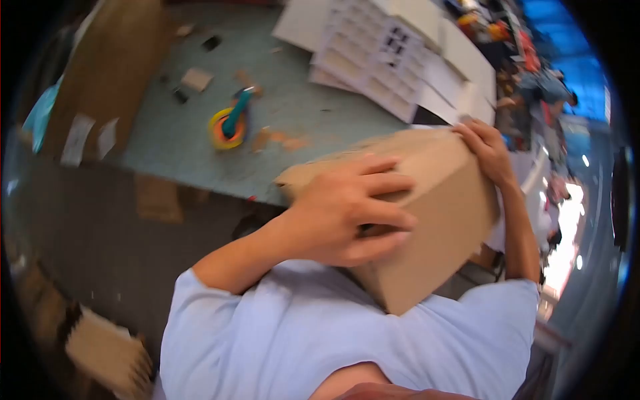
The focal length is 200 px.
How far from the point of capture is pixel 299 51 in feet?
1.754

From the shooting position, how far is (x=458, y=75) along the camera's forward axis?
70.5cm

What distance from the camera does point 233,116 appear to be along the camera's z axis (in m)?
0.487

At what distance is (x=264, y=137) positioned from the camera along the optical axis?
1.931 ft

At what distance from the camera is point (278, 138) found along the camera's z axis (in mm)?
604

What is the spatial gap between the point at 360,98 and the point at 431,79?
408 mm

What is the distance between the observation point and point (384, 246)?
19.2cm

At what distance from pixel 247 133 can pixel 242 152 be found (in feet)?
0.188

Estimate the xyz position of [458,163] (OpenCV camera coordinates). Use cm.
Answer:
(21.6, -5.2, 25.0)

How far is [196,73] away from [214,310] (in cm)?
61.7

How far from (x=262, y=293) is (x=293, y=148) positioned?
47.1 cm

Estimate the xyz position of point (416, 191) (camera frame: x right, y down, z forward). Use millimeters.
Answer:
(123, -8, 227)

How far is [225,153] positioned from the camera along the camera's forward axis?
0.552 m

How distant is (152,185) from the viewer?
689 millimetres

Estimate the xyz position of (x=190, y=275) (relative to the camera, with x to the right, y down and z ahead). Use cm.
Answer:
(-19.8, 12.2, 26.4)

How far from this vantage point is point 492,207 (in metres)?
0.275

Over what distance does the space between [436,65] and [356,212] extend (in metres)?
0.947

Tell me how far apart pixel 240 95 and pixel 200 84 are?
15.2cm
